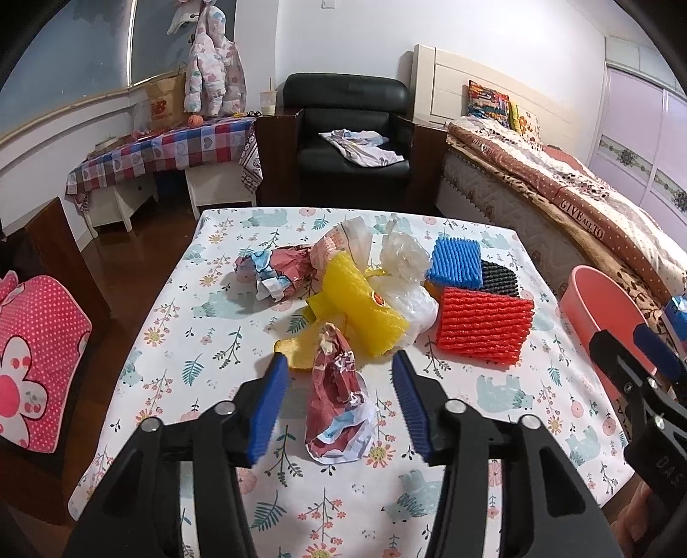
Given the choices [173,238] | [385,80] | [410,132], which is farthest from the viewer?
[385,80]

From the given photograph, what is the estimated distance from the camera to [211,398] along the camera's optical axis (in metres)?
0.18

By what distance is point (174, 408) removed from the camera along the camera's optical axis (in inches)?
6.41

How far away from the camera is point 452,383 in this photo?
0.655ft

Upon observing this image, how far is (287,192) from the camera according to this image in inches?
47.18

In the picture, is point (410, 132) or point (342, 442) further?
point (410, 132)

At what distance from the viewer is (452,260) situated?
0.821 feet

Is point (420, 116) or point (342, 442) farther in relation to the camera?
point (420, 116)

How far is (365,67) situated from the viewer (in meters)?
1.30

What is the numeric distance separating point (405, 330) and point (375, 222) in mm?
218

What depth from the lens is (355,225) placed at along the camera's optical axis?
23.9 centimetres

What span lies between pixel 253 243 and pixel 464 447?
322mm

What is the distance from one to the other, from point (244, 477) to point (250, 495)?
0.044ft

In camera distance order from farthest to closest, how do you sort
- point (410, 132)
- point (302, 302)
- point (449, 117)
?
point (449, 117), point (410, 132), point (302, 302)

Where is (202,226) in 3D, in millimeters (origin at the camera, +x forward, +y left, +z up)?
(338, 203, 94)

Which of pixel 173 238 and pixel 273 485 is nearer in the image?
pixel 273 485

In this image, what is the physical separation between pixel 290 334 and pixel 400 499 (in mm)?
163

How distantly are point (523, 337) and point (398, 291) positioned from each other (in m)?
0.13

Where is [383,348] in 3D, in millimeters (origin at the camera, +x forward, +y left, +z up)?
(188, -30, -41)

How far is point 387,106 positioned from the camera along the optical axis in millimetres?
1353

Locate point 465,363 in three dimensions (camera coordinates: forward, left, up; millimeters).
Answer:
(215, -112, -65)

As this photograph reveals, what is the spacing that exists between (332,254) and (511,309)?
0.560 ft

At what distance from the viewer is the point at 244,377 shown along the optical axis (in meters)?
0.19
